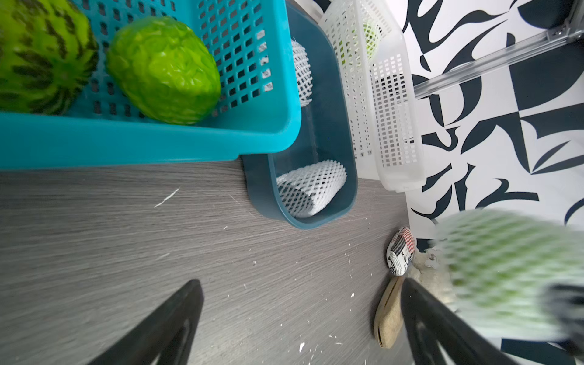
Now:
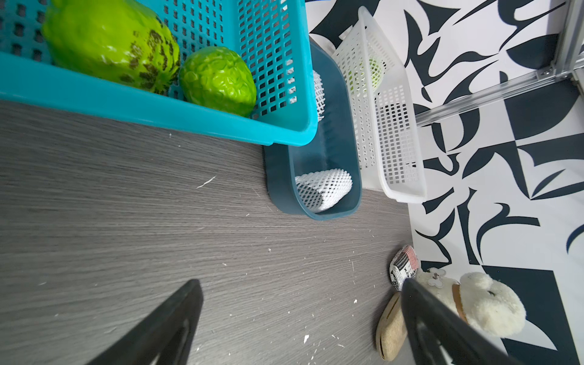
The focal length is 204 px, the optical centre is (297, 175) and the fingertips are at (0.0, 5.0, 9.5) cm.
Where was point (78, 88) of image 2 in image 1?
out of view
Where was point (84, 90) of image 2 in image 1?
out of view
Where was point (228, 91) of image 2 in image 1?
[175, 82]
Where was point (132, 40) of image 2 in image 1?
out of view
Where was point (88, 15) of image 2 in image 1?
out of view
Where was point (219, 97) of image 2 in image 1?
[164, 91]
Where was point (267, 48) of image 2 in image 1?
[231, 16]
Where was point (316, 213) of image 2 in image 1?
[306, 221]
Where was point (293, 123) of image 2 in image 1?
[270, 119]
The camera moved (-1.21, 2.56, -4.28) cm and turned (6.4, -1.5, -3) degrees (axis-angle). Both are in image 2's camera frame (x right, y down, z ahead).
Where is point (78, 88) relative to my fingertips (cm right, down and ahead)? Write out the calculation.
In image 1: out of view, so can't triangulate
Depth by eye ~ 8.7 cm
Right of the camera ~ -9.4 cm
Down from the camera ~ -3.5 cm
From the fingertips = (right, down, depth) - fingertips = (-9.4, -3.5, 8.7) - (0.0, 5.0, 9.5) = (-9.4, -8.5, -0.8) cm
Between the fingers? no
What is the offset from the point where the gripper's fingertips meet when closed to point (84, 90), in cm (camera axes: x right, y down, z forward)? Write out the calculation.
In image 1: out of view, so can't triangulate
Depth by eye ~ 8.8 cm
Right of the camera ~ -9.3 cm
Down from the camera ~ -3.5 cm
From the fingertips = (right, down, depth) - fingertips = (-9.3, -3.5, 8.8) - (0.0, 5.0, 9.5) = (-9.3, -8.5, -0.7) cm
Between the fingers? no
